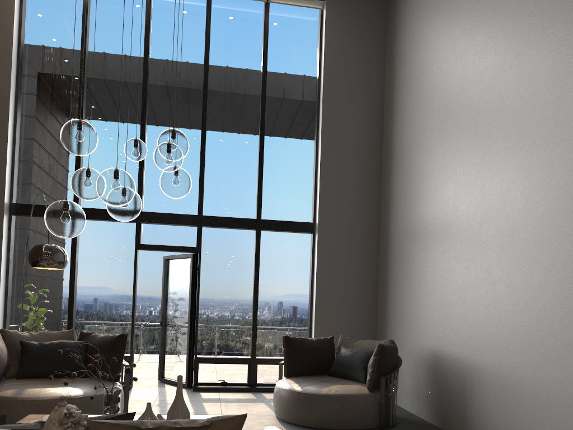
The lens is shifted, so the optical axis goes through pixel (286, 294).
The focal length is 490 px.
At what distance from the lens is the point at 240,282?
7.28m

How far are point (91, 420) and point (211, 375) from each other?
557 cm

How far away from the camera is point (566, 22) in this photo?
3.59 metres

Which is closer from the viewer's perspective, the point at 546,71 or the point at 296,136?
the point at 546,71

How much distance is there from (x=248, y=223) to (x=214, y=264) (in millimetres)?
779

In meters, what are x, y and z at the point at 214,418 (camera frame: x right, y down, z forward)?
(-0.27, 0.46, 1.81)

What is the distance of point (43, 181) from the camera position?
6.87 m

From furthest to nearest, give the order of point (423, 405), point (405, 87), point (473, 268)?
point (405, 87), point (423, 405), point (473, 268)

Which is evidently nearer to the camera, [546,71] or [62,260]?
[546,71]

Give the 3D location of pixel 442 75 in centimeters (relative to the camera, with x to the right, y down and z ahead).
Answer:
(176, -248, 553)

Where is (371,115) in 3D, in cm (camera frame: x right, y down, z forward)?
(128, -270, 737)

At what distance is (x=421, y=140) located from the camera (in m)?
6.03

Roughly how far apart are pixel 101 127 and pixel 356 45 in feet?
13.0

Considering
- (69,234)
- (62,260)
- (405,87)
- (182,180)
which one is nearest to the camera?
(69,234)

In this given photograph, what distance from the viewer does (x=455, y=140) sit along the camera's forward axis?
518cm

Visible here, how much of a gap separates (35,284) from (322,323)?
408 cm

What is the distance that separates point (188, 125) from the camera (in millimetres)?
7203

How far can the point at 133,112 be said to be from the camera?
23.2ft

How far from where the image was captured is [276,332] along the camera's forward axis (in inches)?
289

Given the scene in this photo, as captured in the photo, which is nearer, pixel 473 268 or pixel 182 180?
pixel 182 180

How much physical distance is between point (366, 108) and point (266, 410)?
4.67 m

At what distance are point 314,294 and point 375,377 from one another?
241 cm

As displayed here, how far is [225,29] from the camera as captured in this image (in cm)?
732
